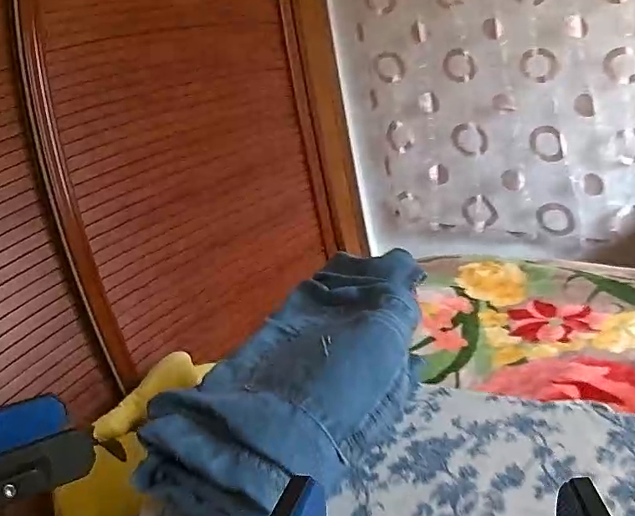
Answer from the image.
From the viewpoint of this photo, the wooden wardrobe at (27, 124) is 77 centimetres away.
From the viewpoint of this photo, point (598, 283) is 122 centimetres away.
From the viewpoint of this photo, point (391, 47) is 213 centimetres away.
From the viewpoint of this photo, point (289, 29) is 126 centimetres away.
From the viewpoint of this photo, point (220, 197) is 113 centimetres away.
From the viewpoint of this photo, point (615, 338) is 98 centimetres away.
